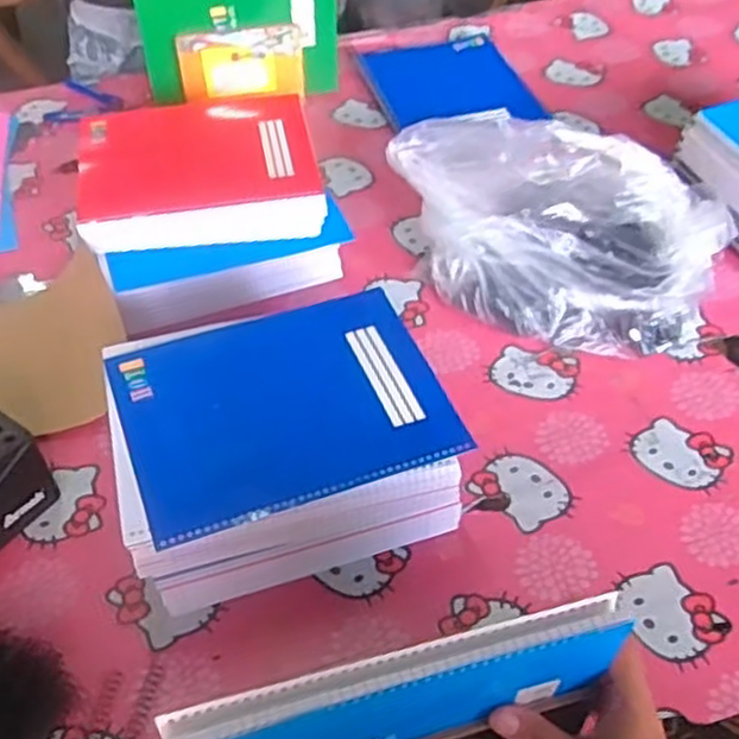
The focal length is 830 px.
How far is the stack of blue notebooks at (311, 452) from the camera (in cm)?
69.9
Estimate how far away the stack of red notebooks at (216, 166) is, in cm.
90.9
